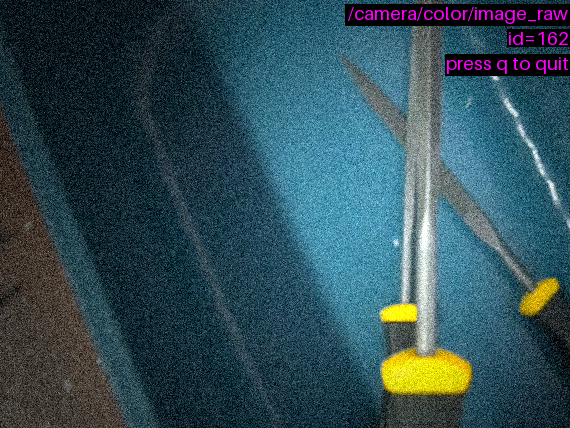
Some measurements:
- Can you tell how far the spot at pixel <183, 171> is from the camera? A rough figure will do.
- 190 millimetres
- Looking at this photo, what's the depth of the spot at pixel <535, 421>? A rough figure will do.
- 166 millimetres
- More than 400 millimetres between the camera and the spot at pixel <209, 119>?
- no
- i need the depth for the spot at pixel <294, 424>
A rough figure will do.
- 169 millimetres
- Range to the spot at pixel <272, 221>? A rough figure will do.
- 186 millimetres
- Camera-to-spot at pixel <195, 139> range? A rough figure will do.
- 193 millimetres
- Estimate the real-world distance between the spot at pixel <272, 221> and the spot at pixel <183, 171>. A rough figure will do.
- 37 millimetres
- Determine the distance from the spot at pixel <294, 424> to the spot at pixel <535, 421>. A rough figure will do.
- 89 millimetres
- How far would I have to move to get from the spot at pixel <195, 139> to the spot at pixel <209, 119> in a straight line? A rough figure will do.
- 9 millimetres
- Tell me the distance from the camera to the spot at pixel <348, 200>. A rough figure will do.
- 188 millimetres
